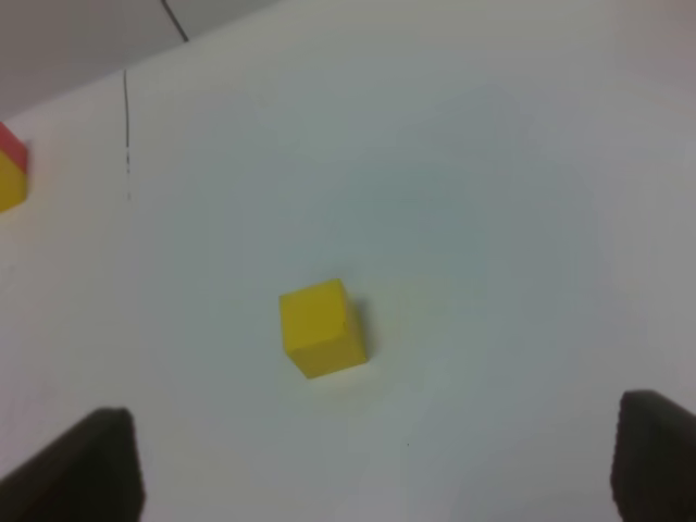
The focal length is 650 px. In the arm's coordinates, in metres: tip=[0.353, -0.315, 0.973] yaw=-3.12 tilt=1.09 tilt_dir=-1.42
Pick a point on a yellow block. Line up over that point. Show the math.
Yellow block: at (321, 328)
Where the gripper would land: below the picture
Error right in the picture ≈ -0.068 m
Error up in the picture ≈ 0.162 m
Picture right, in the arm's axes = (cos(yaw), sin(yaw)) = (cos(-3.12), sin(-3.12)) = (-1.000, -0.022)
Picture up, in the arm's axes = (-sin(yaw), cos(yaw)) = (0.022, -1.000)
Move = error right * picture right + error up * picture up = -0.068 * (-1.000, -0.022) + 0.162 * (0.022, -1.000) = (0.072, -0.161) m
Target = tip + move = (0.353, -0.315) + (0.072, -0.161) = (0.425, -0.476) m
Length of the move = sqrt(0.072^2 + (-0.161)^2) = 0.176 m
Lined up to begin with (within 0.02 m)? 0.176 >= 0.02, so no
